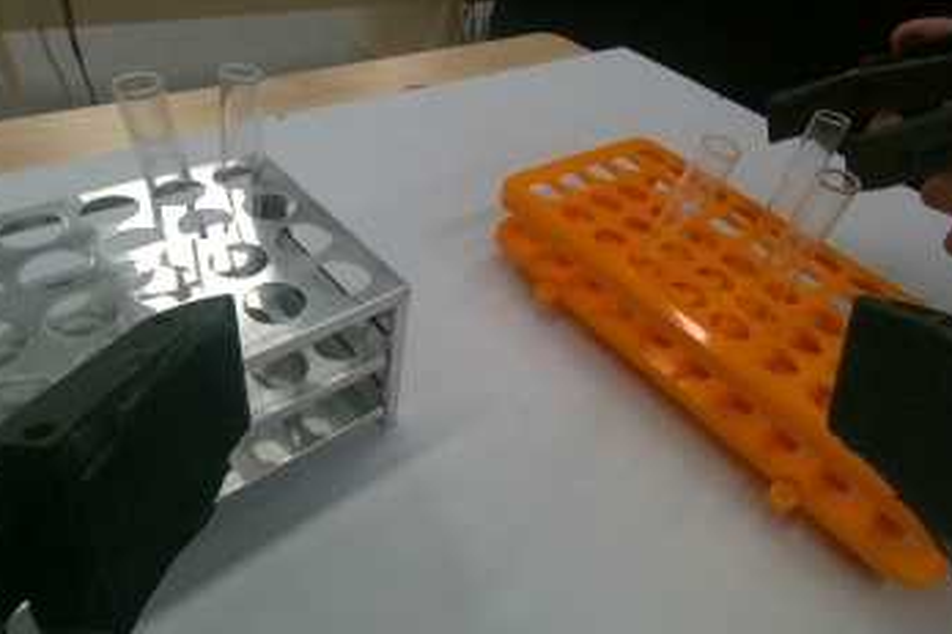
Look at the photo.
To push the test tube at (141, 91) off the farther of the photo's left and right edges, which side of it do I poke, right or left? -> left
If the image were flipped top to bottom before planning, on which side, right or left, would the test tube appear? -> left
